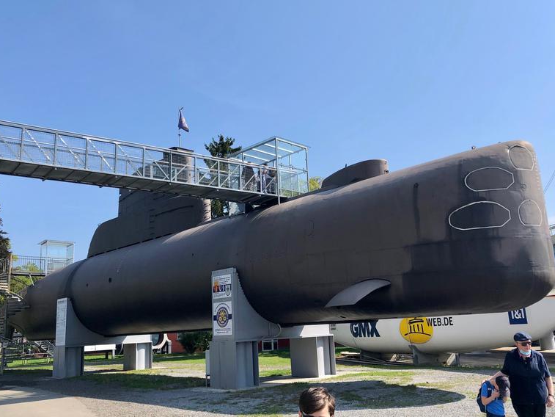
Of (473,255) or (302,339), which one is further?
(302,339)

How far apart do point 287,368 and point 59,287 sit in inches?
404

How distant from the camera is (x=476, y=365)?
63.0 feet

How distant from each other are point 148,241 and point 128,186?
15.0 ft

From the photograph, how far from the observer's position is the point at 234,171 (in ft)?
51.6

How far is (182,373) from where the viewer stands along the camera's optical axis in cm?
2013

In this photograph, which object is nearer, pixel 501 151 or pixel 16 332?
pixel 501 151

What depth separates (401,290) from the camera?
35.9ft

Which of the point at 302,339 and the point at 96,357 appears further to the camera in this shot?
the point at 96,357

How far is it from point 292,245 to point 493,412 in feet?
25.8

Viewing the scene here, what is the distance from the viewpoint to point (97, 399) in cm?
1373

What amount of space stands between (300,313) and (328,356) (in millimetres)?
3975

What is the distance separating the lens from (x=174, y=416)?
10.4 m

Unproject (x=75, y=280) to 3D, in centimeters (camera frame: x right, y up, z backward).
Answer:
(-820, -293, -2172)

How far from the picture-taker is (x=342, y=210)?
40.2 feet

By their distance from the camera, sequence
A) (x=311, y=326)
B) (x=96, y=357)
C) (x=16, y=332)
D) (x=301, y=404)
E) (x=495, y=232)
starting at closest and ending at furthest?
(x=301, y=404) < (x=495, y=232) < (x=311, y=326) < (x=16, y=332) < (x=96, y=357)

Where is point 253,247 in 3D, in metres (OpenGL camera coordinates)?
(-0.63, -1.00, -13.96)

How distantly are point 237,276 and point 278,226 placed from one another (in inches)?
68.0

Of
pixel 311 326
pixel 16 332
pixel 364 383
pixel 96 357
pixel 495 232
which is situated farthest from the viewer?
pixel 96 357

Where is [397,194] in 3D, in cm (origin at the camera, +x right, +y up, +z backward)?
(253, 30, -1133)

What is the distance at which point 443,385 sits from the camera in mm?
12461

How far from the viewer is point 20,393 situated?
15.5 m

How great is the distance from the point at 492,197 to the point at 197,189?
8.29 metres
